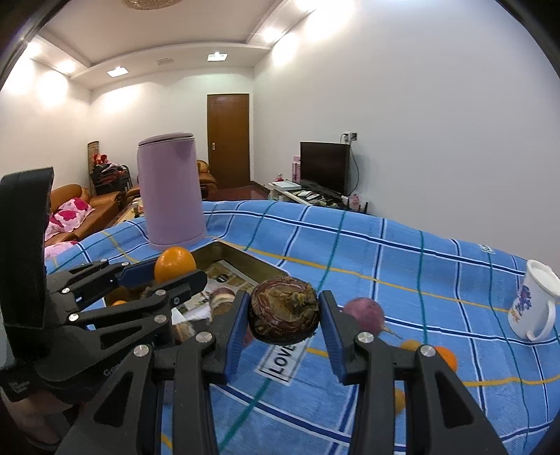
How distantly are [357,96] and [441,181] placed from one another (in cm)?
104.5

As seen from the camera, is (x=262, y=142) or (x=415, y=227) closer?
(x=415, y=227)

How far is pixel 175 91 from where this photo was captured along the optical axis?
312.7 cm

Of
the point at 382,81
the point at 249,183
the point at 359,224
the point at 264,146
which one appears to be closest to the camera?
the point at 359,224

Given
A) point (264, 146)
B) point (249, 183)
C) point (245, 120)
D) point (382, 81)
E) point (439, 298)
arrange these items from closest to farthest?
point (439, 298)
point (382, 81)
point (264, 146)
point (245, 120)
point (249, 183)

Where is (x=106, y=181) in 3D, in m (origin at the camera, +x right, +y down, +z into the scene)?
(-3.133, -1.063, 2.768)

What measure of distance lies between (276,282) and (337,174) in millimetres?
1834

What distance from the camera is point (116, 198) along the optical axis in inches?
98.66

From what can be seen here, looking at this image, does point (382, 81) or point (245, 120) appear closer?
point (382, 81)

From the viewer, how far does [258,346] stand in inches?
8.19

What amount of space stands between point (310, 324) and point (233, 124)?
4653mm

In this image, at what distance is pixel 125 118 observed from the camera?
2.87 metres

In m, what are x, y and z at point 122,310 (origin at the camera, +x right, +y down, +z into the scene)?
(-0.090, 0.039, 0.092)

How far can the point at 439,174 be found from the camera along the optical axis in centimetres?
102.8

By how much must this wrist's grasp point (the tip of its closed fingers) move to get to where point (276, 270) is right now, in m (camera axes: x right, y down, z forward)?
(-0.009, 0.000, 0.135)

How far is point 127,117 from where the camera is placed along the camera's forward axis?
2875mm

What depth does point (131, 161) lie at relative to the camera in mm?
3283

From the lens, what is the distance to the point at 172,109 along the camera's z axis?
10.682 feet

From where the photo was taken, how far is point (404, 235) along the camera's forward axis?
1.110 ft

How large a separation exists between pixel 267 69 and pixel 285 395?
423.2 centimetres

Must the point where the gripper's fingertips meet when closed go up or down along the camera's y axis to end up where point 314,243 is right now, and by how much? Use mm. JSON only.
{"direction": "up", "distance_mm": 32}

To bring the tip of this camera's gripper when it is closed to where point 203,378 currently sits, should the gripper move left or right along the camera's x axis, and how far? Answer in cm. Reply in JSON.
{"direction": "left", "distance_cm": 2.8}

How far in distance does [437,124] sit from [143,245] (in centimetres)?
155.7

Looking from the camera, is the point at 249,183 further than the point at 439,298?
Yes

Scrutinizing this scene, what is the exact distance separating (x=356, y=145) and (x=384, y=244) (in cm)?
161.1

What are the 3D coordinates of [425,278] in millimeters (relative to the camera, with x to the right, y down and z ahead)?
(237, 61, 295)

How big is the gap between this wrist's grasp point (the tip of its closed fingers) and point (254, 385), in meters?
0.10
